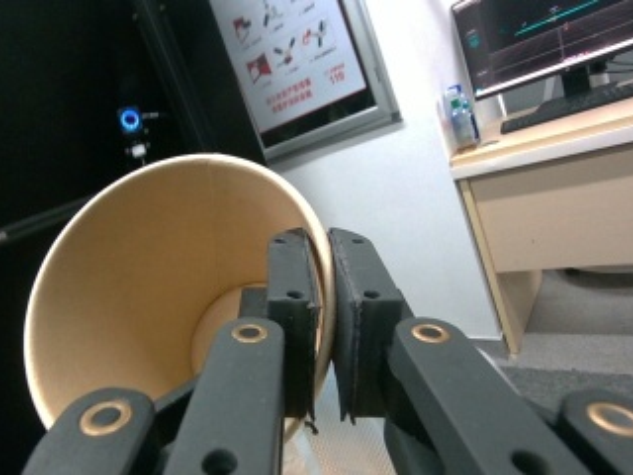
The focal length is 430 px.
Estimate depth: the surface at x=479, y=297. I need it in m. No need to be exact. 1.54 meters
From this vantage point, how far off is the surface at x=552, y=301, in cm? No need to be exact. 177 centimeters
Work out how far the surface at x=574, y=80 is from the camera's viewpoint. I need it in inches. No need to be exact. 61 inches
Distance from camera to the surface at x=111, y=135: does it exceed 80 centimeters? yes
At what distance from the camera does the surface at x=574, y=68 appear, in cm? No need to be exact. 148 centimeters
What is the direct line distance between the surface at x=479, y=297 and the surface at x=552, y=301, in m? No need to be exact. 0.44 meters
